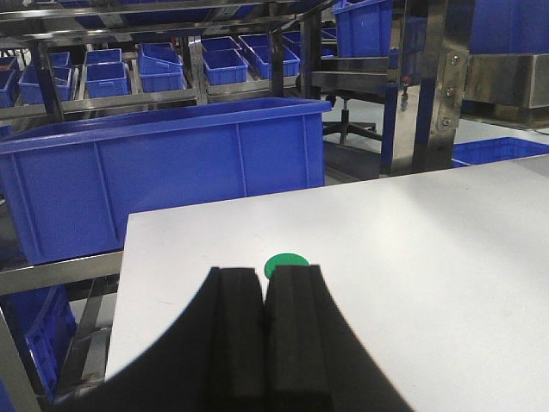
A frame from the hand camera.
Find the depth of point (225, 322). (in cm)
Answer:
9.2 centimeters
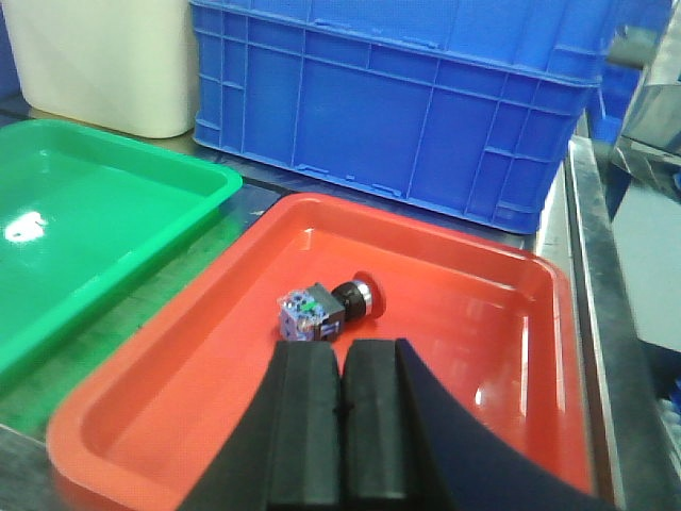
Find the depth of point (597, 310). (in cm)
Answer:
40.4 centimeters
